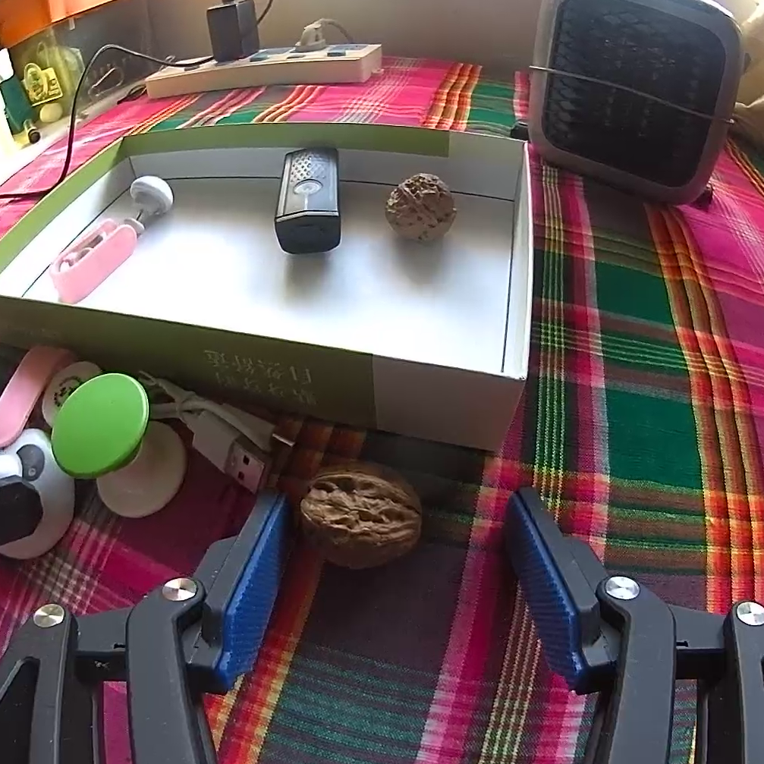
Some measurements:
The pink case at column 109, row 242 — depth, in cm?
I'd estimate 18.4 cm.

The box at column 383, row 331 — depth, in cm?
I'd estimate 16.4 cm.

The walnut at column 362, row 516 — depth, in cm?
I'd estimate 10.2 cm.

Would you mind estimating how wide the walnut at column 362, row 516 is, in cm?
Approximately 2.8 cm.

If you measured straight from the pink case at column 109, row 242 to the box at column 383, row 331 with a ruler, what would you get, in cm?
Close to 14.0 cm.

